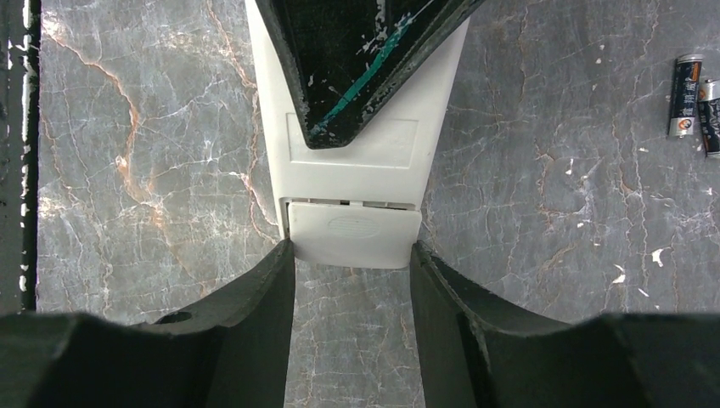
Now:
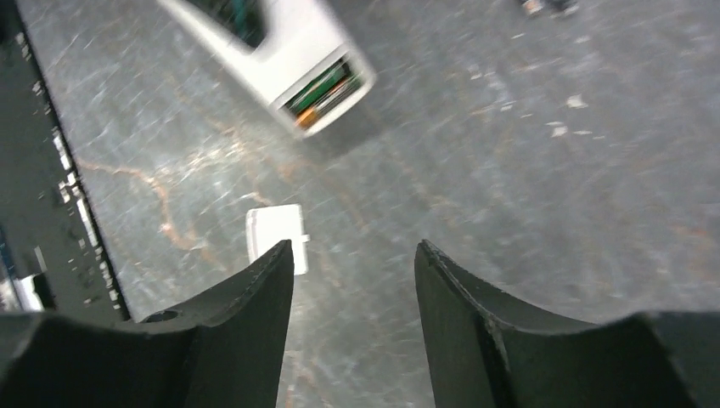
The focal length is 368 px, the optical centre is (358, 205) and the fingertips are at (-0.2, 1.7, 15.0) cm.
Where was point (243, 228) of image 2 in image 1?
[214, 209]
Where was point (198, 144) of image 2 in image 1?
[204, 83]
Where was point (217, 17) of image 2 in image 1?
out of view
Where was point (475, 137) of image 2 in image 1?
[527, 239]
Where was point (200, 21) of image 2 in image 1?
out of view
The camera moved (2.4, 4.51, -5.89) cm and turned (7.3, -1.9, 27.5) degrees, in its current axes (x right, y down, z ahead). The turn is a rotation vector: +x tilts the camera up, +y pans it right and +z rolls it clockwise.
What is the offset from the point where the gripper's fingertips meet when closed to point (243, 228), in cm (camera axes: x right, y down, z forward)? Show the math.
In image 1: (214, 209)
Lens distortion: small
With the camera's turn undone = (214, 209) rotated by (-7.3, 1.9, -27.5) degrees = (254, 318)
Disparity in y = 318 - 228 = 90 px
Pixels from centre = 318 - 205 = 113 px
Depth = (focal length * move down - pixels from centre * move ahead) / disparity = (368 * 4.51 - 113 * (-5.89)) / 90 = (1659.68 - (-665.57)) / 90 = 2325.25 / 90 = 25.8 cm
Right of the camera = (x - centre x) * depth / focal length = (243 - 358) * 25.8 / 368 = -8.1 cm
Down from the camera = (y - centre y) * depth / focal length = (228 - 205) * 25.8 / 368 = 1.6 cm
Offset = (right, down, depth) - fingertips = (-8.1, 1.6, 25.8) - (-0.2, 1.7, 15.0) = (-7.9, -0.1, 10.8) cm
If I closed now, would that point be between the fingertips? no
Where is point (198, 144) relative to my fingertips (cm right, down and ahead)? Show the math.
In image 1: (204, 83)
Lens distortion: small
With the camera's turn undone = (204, 83) rotated by (-7.3, 1.9, -27.5) degrees = (194, 211)
Disparity in y = 211 - 144 = 67 px
Pixels from centre = 211 - 205 = 6 px
Depth = (focal length * move down - pixels from centre * move ahead) / disparity = (368 * 4.51 - 6 * (-5.89)) / 67 = (1659.68 - (-35.34)) / 67 = 1695.02 / 67 = 25.3 cm
Right of the camera = (x - centre x) * depth / focal length = (198 - 358) * 25.3 / 368 = -11.0 cm
Down from the camera = (y - centre y) * depth / focal length = (144 - 205) * 25.3 / 368 = -4.2 cm
Offset = (right, down, depth) - fingertips = (-11.0, -4.2, 25.3) - (-0.2, 1.7, 15.0) = (-10.8, -5.9, 10.3) cm
If I closed now, would that point be between the fingertips? no
